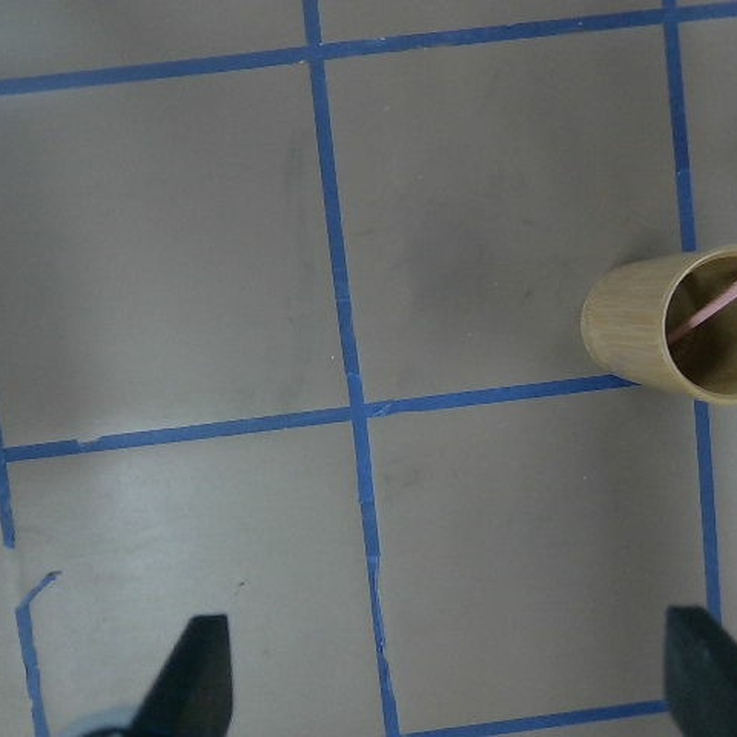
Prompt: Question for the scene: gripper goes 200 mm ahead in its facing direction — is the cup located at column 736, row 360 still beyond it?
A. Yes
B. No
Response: A

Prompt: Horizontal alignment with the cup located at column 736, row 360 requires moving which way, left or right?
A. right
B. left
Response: A

